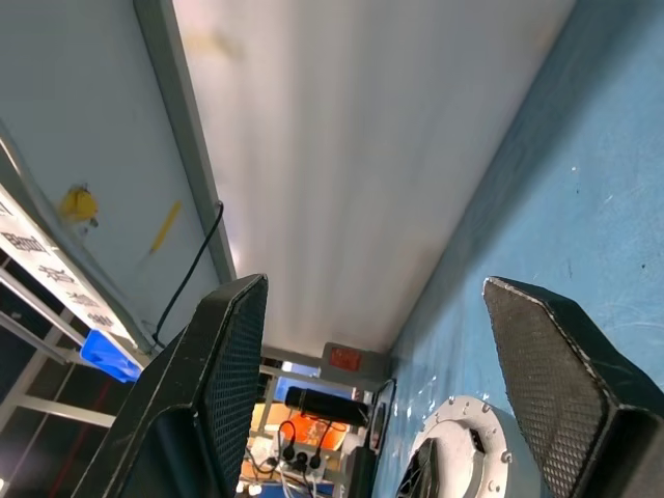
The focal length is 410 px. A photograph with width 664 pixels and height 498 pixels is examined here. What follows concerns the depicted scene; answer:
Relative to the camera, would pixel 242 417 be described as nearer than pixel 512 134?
Yes

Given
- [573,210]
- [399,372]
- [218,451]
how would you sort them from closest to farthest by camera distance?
[218,451] < [573,210] < [399,372]

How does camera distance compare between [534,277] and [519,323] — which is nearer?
[519,323]

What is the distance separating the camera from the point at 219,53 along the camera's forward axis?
21.41 inches

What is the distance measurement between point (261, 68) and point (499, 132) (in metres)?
0.34

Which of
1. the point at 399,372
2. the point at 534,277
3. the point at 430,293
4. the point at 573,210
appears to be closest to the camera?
the point at 573,210

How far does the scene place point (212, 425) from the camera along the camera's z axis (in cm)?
6.5

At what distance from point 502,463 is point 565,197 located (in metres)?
0.21

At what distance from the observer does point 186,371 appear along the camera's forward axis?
0.07m

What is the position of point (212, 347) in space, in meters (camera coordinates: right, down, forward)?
(-0.019, 0.016, 0.069)

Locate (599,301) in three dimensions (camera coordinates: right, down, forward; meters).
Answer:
(0.169, 0.032, 0.250)

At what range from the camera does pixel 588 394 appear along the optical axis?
64 millimetres

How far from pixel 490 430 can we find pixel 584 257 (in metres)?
0.13

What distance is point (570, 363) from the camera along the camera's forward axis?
0.07 metres

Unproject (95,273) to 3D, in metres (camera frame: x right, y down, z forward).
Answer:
(-0.222, 0.023, 0.397)

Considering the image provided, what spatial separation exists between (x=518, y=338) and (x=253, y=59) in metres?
0.55

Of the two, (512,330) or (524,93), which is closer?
(512,330)

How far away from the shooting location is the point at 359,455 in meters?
0.84

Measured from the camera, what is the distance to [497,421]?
9.47 inches

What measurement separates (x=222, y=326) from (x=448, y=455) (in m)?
0.23

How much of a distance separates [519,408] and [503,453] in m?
0.17

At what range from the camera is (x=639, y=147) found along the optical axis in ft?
0.82

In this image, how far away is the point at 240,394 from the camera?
0.08m
